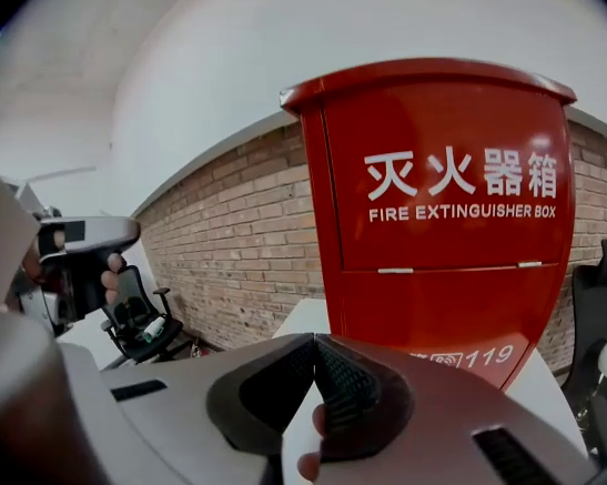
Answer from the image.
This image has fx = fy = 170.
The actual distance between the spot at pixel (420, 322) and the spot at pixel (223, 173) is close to 89.8 cm.
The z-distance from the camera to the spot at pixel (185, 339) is 151.9 cm.
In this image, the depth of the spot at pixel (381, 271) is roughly 17.2 cm.
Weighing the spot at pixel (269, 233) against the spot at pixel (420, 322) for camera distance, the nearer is the spot at pixel (420, 322).
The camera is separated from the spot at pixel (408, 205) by 14.4 cm.
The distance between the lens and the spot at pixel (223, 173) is 74.9 cm.
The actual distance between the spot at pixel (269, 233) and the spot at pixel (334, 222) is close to 57.5 cm.
